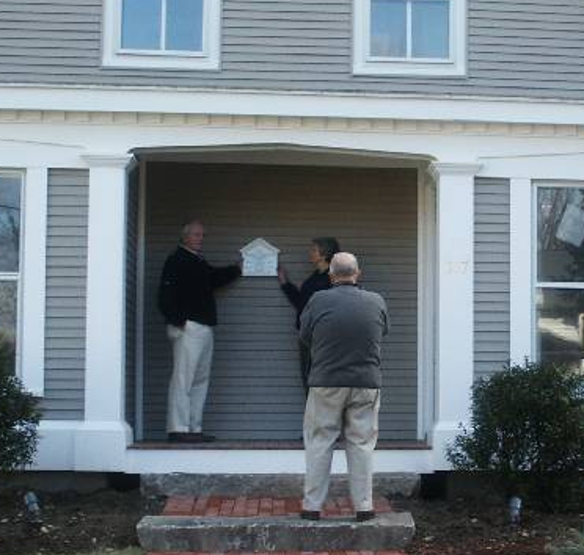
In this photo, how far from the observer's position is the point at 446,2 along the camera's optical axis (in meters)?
10.6

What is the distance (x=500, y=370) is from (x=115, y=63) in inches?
164

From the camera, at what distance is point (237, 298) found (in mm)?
11555

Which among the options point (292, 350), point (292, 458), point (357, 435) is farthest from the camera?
point (292, 350)

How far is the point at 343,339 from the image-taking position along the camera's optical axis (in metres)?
7.91

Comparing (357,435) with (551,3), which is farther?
(551,3)

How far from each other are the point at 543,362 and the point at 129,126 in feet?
13.5

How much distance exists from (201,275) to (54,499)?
8.00 feet

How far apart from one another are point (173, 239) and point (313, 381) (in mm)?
4008

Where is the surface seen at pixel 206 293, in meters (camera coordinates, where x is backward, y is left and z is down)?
(-10.66, 0.77, 0.15)

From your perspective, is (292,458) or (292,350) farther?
(292,350)

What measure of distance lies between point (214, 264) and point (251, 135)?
1829 mm

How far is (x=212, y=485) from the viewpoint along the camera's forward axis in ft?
31.2

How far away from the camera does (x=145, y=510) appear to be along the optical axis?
9024 mm

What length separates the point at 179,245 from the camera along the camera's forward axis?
11.1m

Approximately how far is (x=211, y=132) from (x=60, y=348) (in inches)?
87.8

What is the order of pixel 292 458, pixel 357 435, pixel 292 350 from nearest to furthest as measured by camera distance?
1. pixel 357 435
2. pixel 292 458
3. pixel 292 350

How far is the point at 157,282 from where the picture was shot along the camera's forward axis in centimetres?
1150

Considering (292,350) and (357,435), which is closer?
(357,435)

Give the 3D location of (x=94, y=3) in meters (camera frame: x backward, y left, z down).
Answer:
(-10.18, 1.68, -2.33)

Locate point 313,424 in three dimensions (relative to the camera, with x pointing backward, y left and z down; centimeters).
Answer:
(-796, -14, 100)

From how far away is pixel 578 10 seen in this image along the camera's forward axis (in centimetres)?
1043

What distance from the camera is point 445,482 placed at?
9798mm
